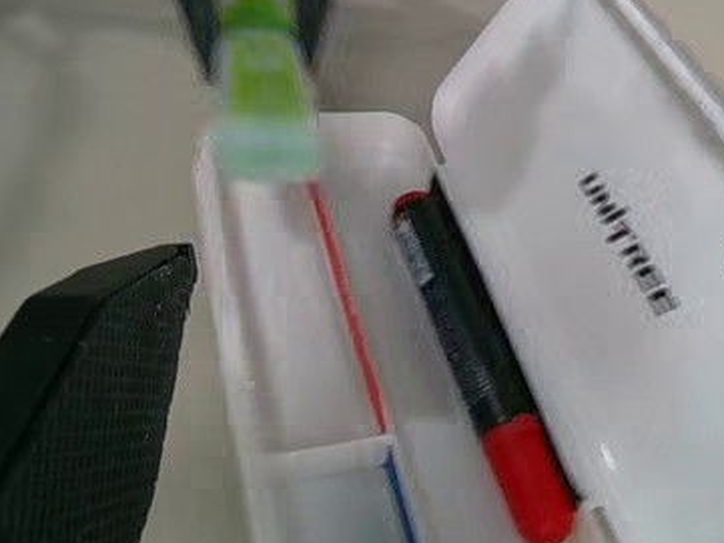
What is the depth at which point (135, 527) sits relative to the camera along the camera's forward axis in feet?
0.27

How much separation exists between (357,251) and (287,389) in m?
0.06

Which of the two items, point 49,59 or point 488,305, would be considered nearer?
point 488,305

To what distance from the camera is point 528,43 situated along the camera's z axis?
0.862 ft

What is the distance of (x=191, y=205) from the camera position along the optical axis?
29.1 cm

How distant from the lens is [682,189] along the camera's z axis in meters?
0.21

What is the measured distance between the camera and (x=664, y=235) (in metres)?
0.21

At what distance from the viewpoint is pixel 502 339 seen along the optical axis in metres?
0.25

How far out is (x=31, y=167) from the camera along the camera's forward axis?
0.960 ft

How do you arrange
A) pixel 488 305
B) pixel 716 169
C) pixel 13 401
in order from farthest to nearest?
pixel 488 305 → pixel 716 169 → pixel 13 401

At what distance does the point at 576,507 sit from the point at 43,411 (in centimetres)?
19.0

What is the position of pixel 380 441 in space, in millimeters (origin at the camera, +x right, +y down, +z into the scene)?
(5, 49, 232)

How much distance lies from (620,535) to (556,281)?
2.96 inches

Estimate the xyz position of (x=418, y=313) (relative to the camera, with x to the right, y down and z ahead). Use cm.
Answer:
(1.9, 1.4, 26.8)

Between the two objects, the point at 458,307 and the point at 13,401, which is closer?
the point at 13,401

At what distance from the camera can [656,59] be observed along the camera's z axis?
21.8 centimetres

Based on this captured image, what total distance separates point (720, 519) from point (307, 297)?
0.14 meters

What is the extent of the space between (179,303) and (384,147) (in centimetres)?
21.9

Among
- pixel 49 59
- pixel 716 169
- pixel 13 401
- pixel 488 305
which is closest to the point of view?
pixel 13 401

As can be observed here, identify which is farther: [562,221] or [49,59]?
[49,59]

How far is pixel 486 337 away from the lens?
0.813ft

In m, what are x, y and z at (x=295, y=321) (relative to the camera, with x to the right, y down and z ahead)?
(-0.022, 0.016, 0.263)

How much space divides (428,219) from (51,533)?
0.22 metres
